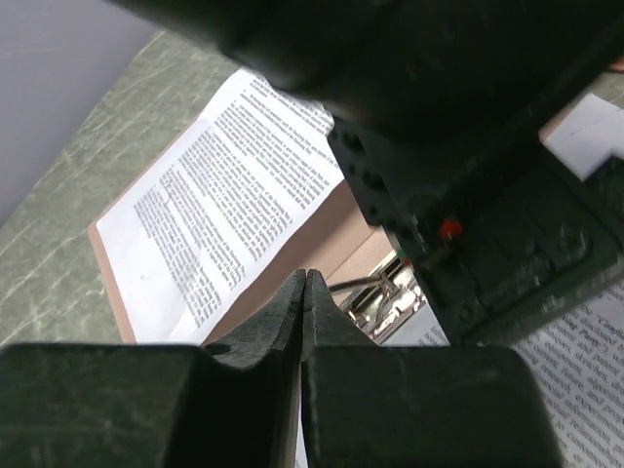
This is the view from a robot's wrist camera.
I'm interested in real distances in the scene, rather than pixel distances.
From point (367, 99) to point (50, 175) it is 527 mm.
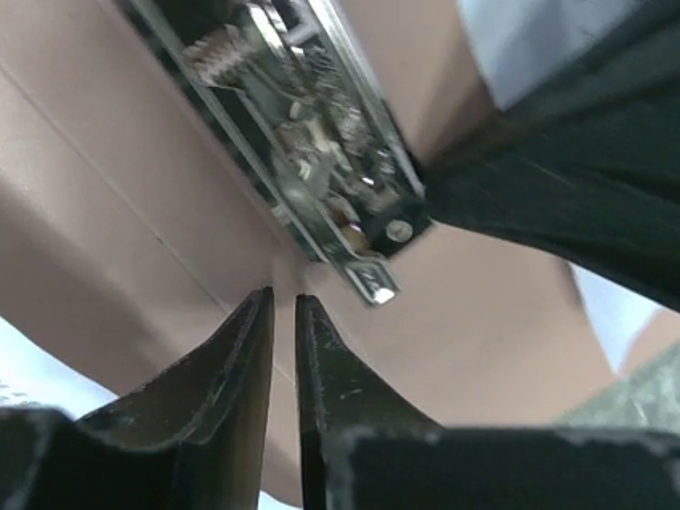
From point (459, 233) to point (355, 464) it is 133 mm.
